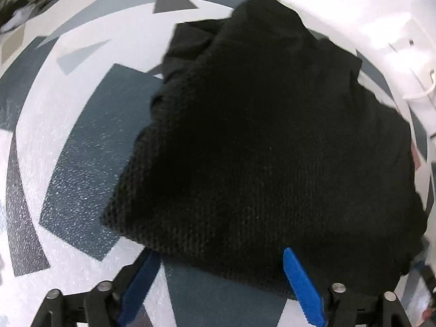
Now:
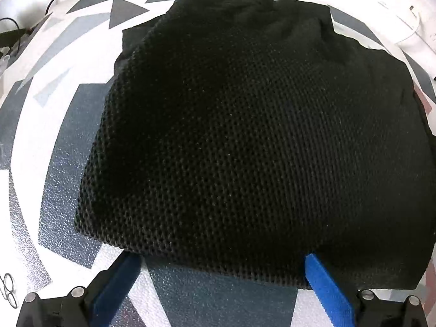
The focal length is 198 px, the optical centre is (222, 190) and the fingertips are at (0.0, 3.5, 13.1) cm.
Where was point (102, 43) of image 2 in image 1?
[144, 26]
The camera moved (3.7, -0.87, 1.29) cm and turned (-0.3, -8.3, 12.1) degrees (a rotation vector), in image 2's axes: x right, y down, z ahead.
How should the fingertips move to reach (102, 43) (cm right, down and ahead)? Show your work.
In image 1: (144, 26)
Lens distortion: too large to triangulate
Depth by eye ≈ 13.6 cm
Right of the camera ≈ -12.8 cm
Down from the camera ≈ -15.7 cm
From the fingertips = (right, down, depth) - fingertips = (-12.8, -15.7, 13.6) - (0.0, 3.5, 13.1) = (-12.8, -19.2, 0.5) cm
Between the fingers? no
